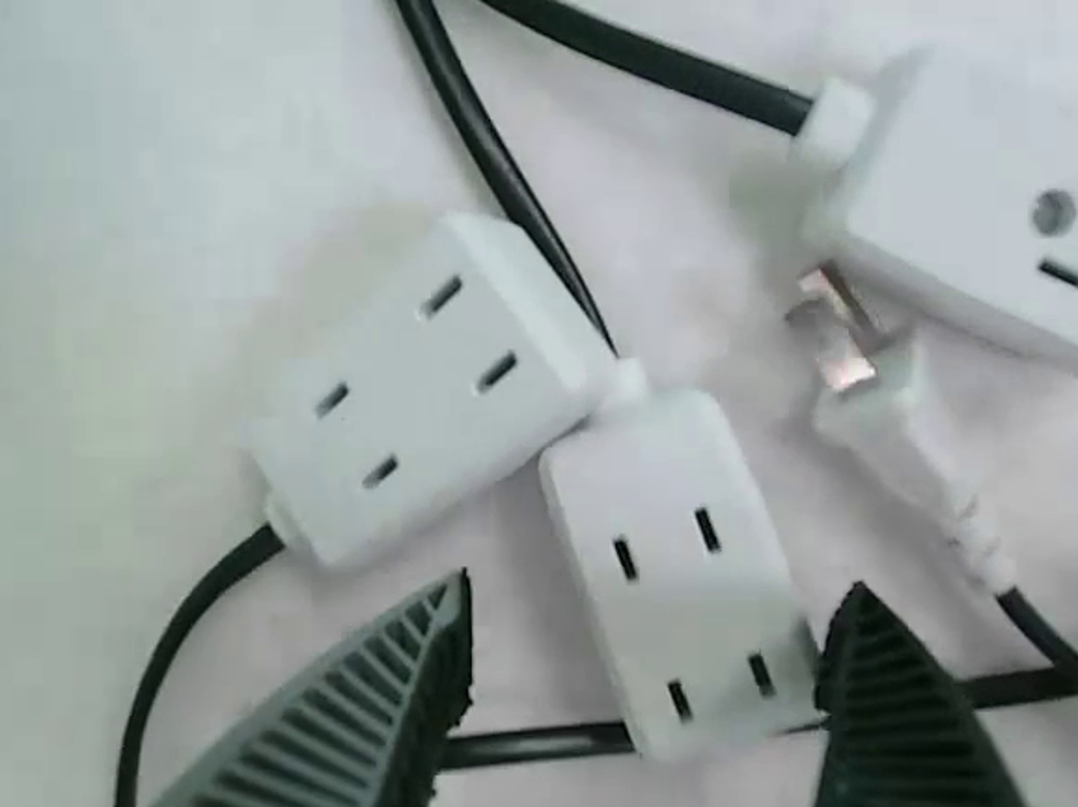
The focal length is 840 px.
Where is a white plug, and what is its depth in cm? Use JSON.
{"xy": [469, 362], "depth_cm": 11.1}
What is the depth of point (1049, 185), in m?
0.108
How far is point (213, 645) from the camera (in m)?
0.147
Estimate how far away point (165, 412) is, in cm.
14.0
